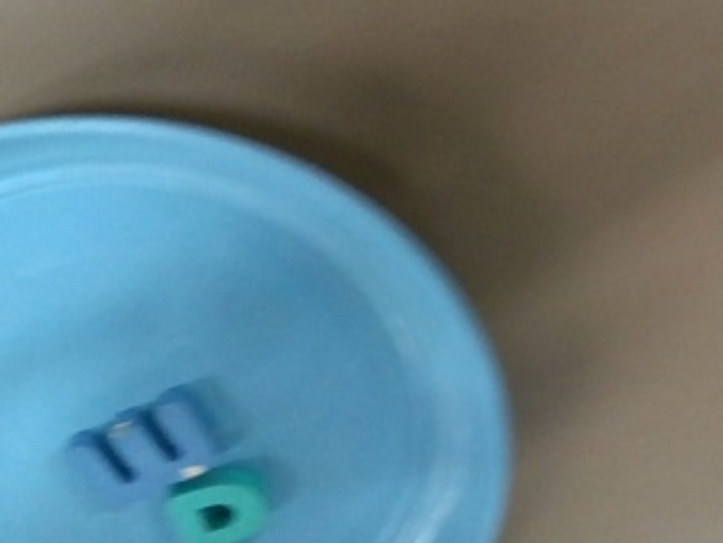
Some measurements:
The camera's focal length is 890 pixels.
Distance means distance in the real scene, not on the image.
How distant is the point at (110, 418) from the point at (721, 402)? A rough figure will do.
It's about 18 centimetres.
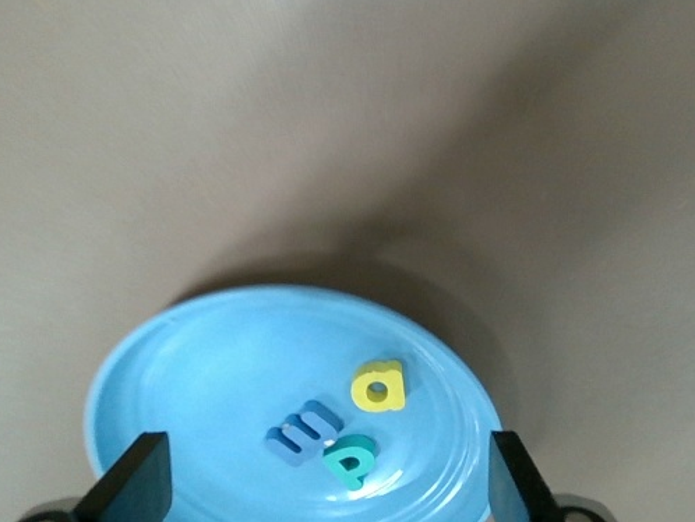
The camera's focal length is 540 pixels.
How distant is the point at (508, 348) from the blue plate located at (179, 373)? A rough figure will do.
It's about 16 centimetres.
